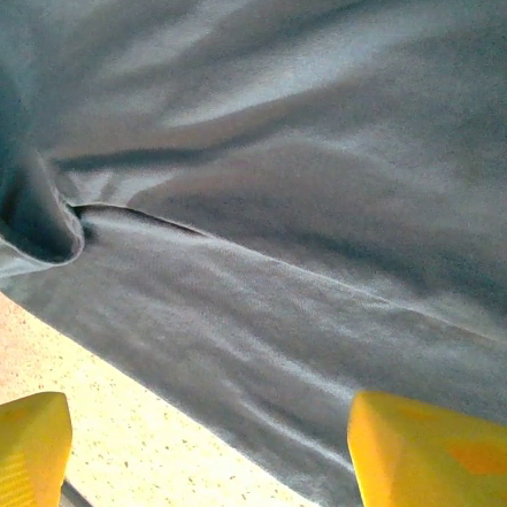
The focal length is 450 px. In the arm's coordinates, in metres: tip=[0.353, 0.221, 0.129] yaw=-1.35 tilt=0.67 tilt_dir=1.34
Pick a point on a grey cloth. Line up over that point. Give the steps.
Grey cloth: pixel (298, 169)
Where the gripper would land: (371, 285)
Error right in the image ≈ -0.034 m
Error up in the image ≈ 0.046 m
Image right, in the arm's axes = (cos(yaw), sin(yaw)) = (cos(-1.35), sin(-1.35)) = (0.219, -0.976)
Image up, in the arm's axes = (-sin(yaw), cos(yaw)) = (0.976, 0.219)
Move = error right × image right + error up × image up = -0.034 × (0.219, -0.976) + 0.046 × (0.976, 0.219) = (0.037, 0.043) m
Target = tip + move = (0.353, 0.221) + (0.037, 0.043) = (0.390, 0.264) m
Distance to move = √(0.037² + 0.043²) = 0.057 m
Lined up before moving (within 0.02 m)? 0.057 ≥ 0.02, so no
